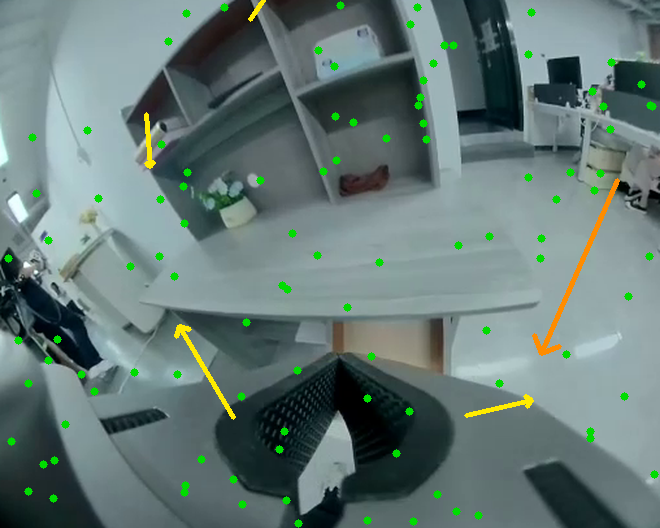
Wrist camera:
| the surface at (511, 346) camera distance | 55.7 cm. |
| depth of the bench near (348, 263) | 28.8 cm. |
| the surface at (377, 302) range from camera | 21.7 cm. |
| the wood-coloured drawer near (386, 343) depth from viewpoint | 31.3 cm. |
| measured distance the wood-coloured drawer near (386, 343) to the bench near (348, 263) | 15.5 cm. |
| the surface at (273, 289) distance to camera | 30.8 cm. |
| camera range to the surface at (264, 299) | 29.6 cm. |
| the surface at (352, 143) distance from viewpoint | 46.3 cm. |
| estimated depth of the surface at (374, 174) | 46.4 cm. |
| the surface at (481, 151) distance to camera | 200.0 cm. |
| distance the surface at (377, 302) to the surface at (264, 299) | 17.4 cm. |
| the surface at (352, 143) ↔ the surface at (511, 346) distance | 91.8 cm. |
